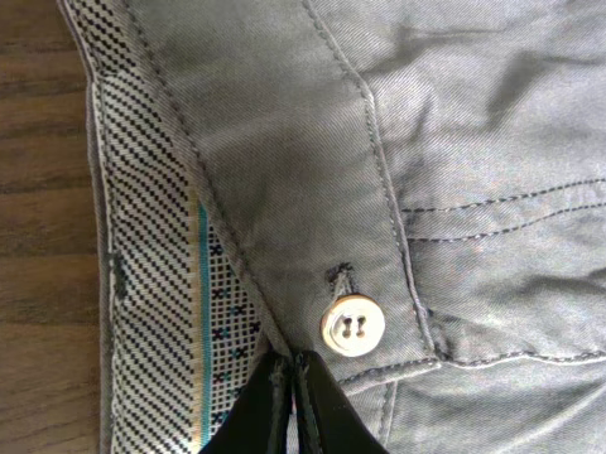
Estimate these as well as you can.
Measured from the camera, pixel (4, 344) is 3.4 inches away.
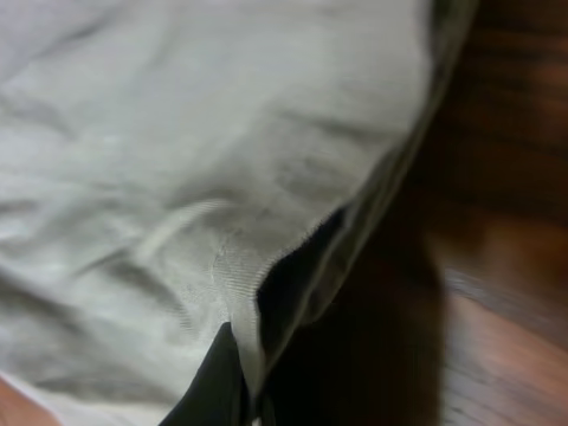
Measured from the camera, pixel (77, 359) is 7.7 inches away.
